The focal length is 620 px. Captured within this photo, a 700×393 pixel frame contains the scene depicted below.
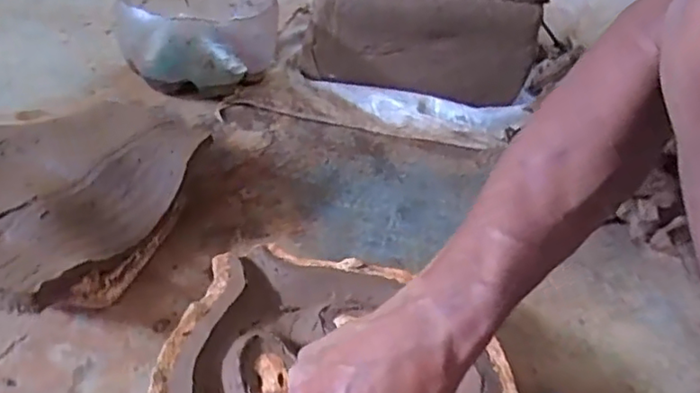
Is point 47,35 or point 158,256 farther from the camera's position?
point 47,35

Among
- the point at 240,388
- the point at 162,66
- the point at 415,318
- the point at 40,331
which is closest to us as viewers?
the point at 415,318

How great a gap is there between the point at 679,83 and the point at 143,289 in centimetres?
49.1

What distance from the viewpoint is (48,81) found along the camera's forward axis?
890 millimetres

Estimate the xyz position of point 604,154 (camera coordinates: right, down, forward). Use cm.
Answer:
(14.8, -2.5, 39.0)

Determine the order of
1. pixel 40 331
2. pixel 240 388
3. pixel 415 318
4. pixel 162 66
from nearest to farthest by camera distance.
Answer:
pixel 415 318, pixel 240 388, pixel 40 331, pixel 162 66

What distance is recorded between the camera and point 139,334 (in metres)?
0.559

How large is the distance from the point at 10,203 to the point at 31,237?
55 mm

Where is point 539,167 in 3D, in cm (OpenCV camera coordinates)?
(11.4, -1.8, 39.8)

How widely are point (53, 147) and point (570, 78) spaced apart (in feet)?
1.735

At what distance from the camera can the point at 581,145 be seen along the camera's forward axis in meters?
0.396

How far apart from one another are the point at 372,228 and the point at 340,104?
272 mm

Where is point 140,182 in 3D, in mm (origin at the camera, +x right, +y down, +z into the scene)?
(-222, -16, 632)

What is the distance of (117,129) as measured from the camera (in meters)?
0.679

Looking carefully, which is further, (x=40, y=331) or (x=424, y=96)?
(x=424, y=96)

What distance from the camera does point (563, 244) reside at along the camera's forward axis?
39.6 centimetres

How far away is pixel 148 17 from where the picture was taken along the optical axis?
2.680ft

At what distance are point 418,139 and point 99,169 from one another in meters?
0.449

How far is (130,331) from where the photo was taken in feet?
1.850

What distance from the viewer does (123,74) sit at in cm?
93.5

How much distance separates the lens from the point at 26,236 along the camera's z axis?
0.541m

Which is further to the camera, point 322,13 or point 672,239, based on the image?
point 322,13

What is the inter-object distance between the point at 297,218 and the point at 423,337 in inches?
15.26
